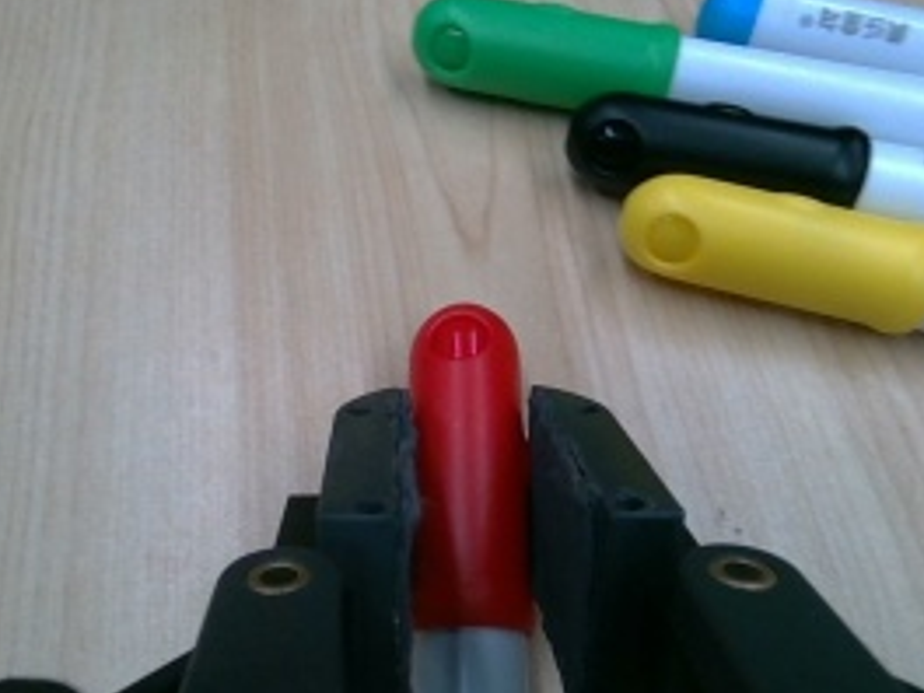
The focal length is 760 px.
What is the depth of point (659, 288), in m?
0.13
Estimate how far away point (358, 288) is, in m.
0.13
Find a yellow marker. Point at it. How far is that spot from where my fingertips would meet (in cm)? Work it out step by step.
Where the fingertips would meet: at (465, 443), depth: about 11.2 cm
Yellow marker: at (841, 264), depth: about 11.3 cm
Forward = object depth - fingertip depth = 11.3 - 11.2 = 0.1 cm
Right of the fingertips: about 5.6 cm
Down from the fingertips: about -2.7 cm
Straight-line distance = sqrt(forward^2 + right^2 + down^2) = sqrt(0.1^2 + 5.6^2 + (-2.7)^2) = 6.2 cm
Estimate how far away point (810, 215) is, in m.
0.11
